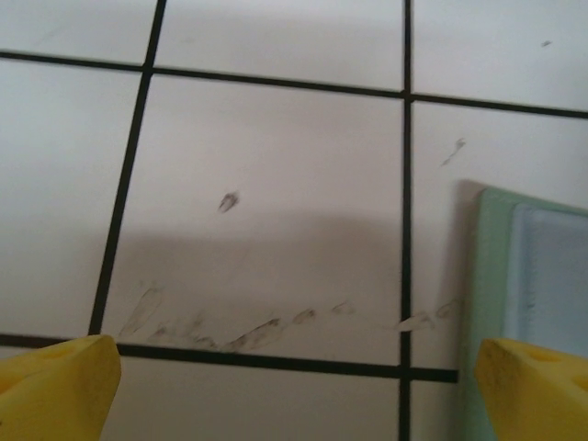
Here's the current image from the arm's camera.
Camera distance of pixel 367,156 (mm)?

about 133 millimetres

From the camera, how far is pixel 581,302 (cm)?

about 12.3 centimetres

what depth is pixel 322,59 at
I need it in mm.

about 141 millimetres

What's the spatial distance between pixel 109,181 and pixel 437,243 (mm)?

about 116 millimetres

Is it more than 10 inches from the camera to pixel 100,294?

nope

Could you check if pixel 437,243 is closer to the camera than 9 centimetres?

nope

